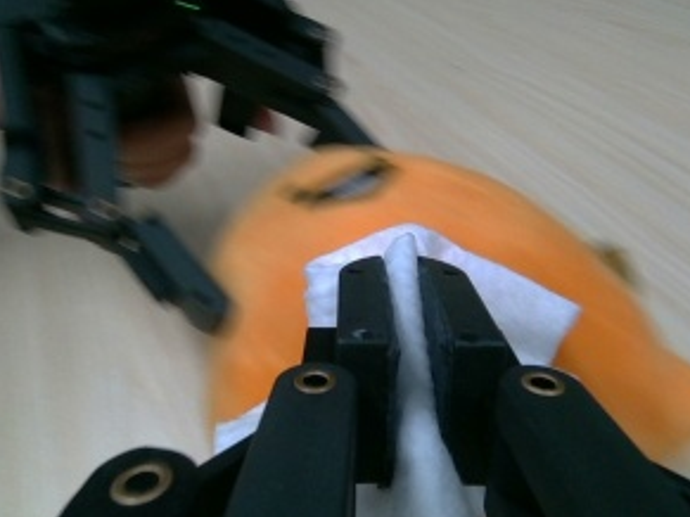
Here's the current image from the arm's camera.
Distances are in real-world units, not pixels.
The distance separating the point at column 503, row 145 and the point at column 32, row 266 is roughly 27 cm.
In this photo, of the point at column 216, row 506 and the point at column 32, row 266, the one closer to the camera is the point at column 216, row 506.
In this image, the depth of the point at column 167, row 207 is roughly 30 cm.
